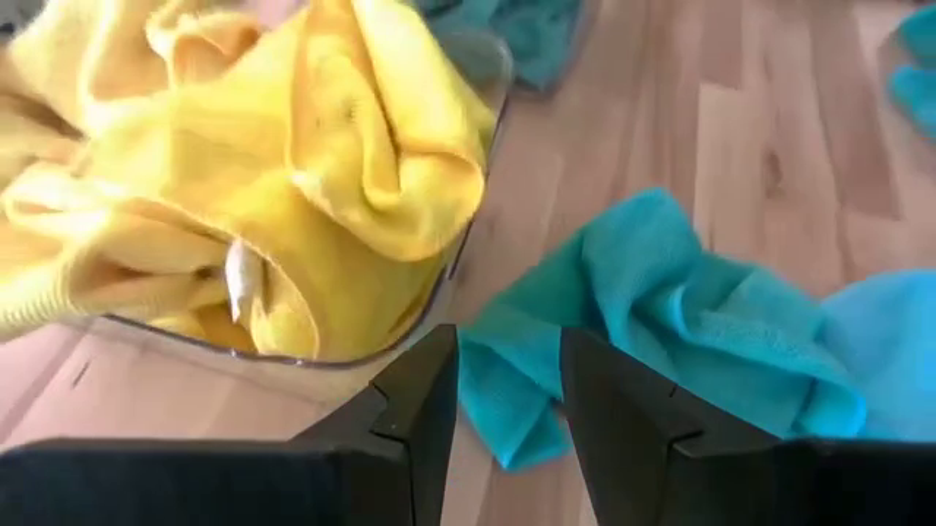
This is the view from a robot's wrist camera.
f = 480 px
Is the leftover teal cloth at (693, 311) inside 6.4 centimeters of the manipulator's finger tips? Nope.
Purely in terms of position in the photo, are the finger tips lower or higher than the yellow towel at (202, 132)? Lower.
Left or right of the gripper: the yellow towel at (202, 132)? Left.
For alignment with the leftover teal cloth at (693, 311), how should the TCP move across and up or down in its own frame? 9.6 centimeters right, then 4.2 centimeters down.
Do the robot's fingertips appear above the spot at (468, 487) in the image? Yep.
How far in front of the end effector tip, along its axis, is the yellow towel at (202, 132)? Roughly 5.1 centimeters.
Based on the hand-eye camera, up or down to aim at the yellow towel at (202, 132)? Up.
